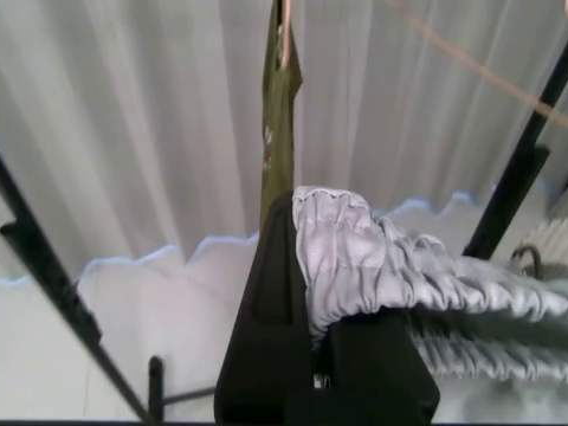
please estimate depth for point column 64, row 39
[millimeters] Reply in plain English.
878 millimeters, roughly.
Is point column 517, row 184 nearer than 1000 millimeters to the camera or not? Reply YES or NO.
YES.
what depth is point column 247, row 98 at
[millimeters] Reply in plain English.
About 1099 millimeters from the camera.
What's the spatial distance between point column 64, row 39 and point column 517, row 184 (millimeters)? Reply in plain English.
About 987 millimeters.
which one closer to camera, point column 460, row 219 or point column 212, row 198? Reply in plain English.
Point column 212, row 198 is in front.
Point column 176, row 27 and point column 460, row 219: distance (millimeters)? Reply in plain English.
The distance is about 1255 millimeters.
